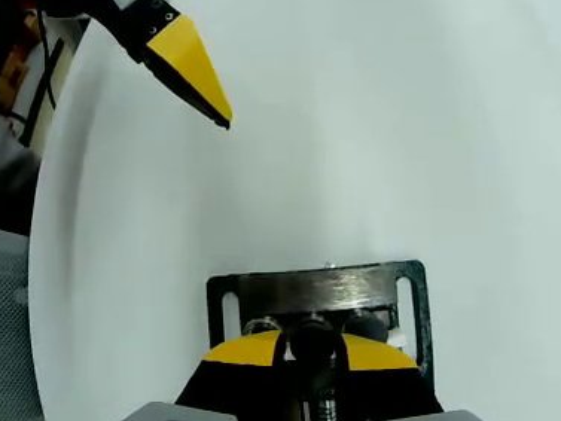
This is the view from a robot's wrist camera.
Depth-wise, of the small dark rubber stopper seen at <314, 339> and point <90, 399>, the nearer is the small dark rubber stopper seen at <314, 339>.
The estimated distance from the vise seen at <241, 301> to point <90, 399> is 17.9 cm.
The picture puts the vise seen at <241, 301> at a depth of 15.4 cm.
Point <287, 122> and point <276, 344> differ in depth, and the closer of them is point <276, 344>.
Going straight from point <476, 366> to the small dark rubber stopper seen at <314, 339> covers 13.9 cm.
